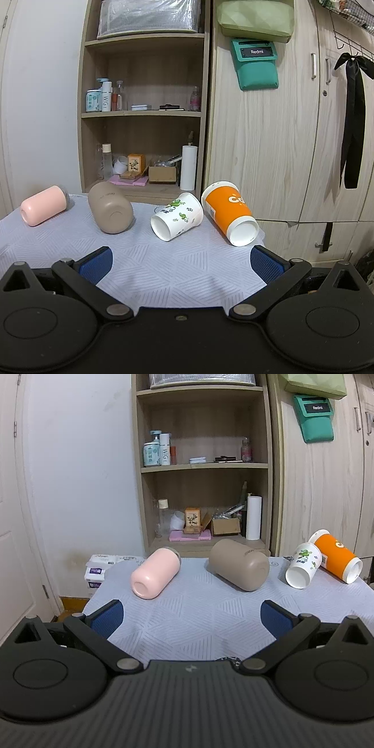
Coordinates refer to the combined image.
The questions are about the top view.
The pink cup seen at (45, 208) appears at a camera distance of 38 centimetres.
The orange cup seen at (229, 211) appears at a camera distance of 39 centimetres.
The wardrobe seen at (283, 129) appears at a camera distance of 66 centimetres.
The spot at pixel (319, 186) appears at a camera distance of 72 centimetres.
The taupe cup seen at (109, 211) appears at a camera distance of 36 centimetres.
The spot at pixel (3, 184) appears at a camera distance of 112 centimetres.
